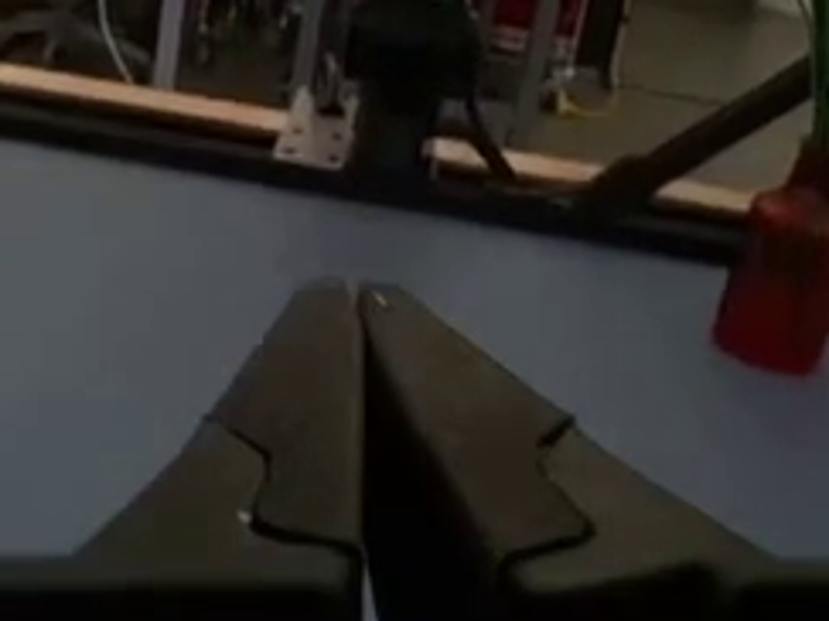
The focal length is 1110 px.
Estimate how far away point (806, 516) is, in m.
0.48
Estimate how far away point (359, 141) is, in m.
0.78
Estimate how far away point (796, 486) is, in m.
0.50
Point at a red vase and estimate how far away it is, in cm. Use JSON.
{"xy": [782, 267], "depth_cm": 60.0}
